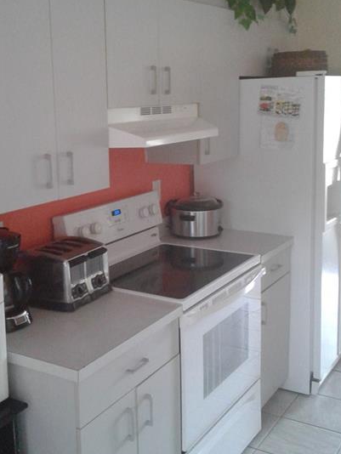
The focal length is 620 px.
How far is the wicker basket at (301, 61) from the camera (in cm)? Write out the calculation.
Edge pixels: (269, 65), (327, 61)
Physical size ≈ 32.6 cm
Apparent size = √((327 - 269)² + (65 - 61)²) = 58 px
Distance from the camera = focal length · physical size / apparent size = 620 · 32.6 / 58 = 348.5 cm
